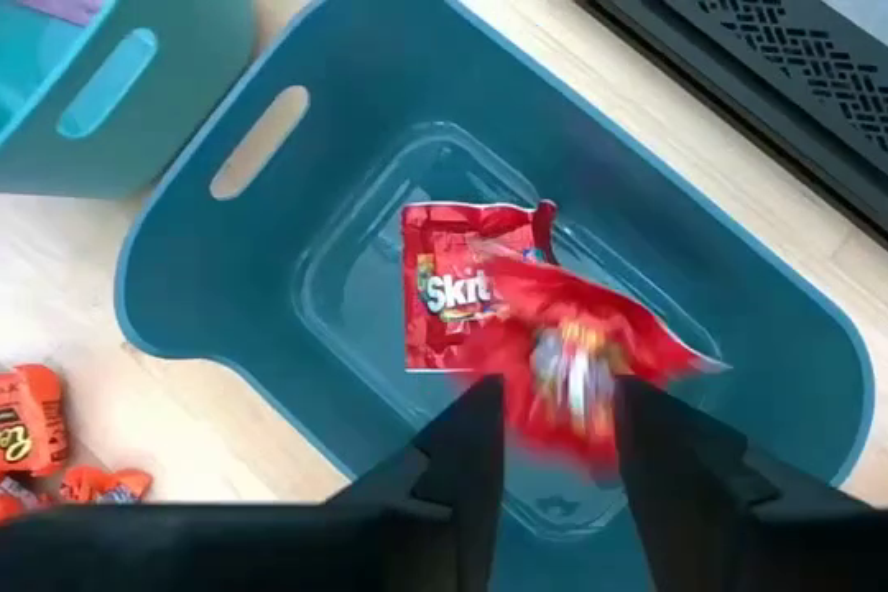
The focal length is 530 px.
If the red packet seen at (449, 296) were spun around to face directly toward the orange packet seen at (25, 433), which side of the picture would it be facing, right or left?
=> left
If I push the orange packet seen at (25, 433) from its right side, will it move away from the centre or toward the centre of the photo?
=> away from the centre
